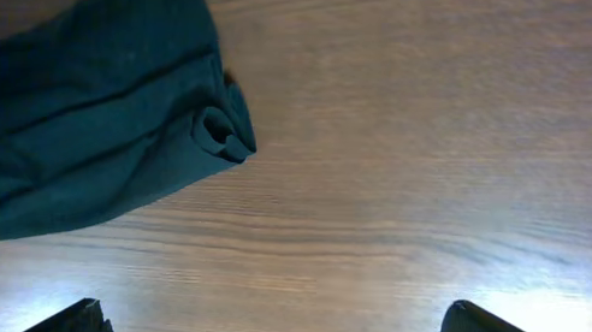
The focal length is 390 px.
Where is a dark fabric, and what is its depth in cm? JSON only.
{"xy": [63, 120], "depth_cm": 31.1}
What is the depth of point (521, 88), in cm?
23.8
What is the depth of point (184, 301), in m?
0.314
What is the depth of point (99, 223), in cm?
32.3
